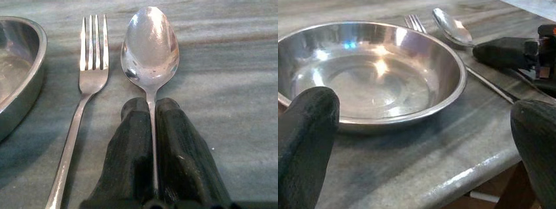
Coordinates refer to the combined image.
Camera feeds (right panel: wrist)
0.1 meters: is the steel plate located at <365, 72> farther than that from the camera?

yes

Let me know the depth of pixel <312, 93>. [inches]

It's 3.5 inches away.

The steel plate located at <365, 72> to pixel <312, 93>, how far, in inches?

~6.5 inches

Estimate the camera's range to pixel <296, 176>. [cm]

Roughly 6.4 centimeters from the viewpoint.

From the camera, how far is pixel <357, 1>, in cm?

Depth: 42.2 centimeters.

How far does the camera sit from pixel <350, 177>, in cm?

Roughly 16.1 centimeters from the viewpoint.

